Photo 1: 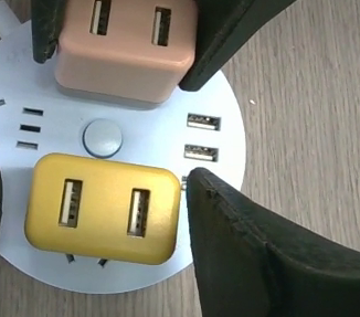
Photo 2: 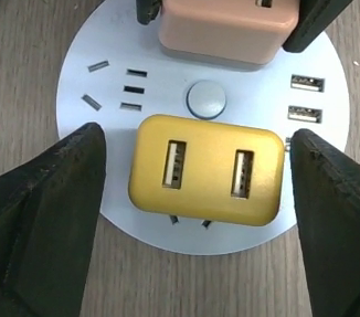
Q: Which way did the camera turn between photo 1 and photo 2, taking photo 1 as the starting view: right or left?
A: left
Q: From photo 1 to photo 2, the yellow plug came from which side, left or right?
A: left
